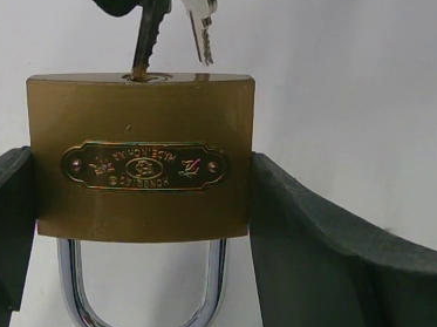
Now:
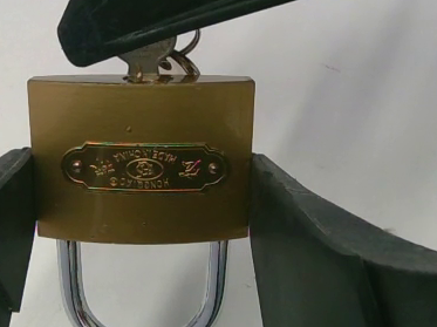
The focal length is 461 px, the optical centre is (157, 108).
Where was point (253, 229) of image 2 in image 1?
on the gripper
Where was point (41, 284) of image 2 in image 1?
hidden
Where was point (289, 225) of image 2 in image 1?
on the gripper
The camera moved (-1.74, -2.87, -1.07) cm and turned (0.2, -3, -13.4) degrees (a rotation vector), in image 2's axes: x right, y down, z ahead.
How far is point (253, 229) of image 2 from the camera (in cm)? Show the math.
In image 1: it moves with the camera, so can't triangulate
Depth ≈ 13.0 cm
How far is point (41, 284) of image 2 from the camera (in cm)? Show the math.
In image 1: hidden, so can't triangulate
Depth ≈ 27.3 cm
